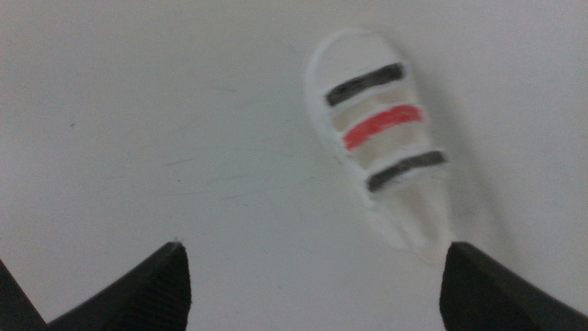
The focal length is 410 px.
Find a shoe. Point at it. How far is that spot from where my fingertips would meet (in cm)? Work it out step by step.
Where the fingertips would meet: pixel (313, 279), depth ≈ 11.9 cm
Shoe: pixel (381, 146), depth ≈ 19.7 cm
Forward = object depth − fingertip depth = 19.7 − 11.9 = 7.8 cm
Right of the fingertips ≈ 3.7 cm
Down from the fingertips ≈ -4.2 cm
Total distance = √(forward² + right² + down²) = √(7.8² + 3.7² + (-4.2)²) = 9.6 cm
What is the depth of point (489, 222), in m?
0.253
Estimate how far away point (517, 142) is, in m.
0.246
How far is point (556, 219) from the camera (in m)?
0.257
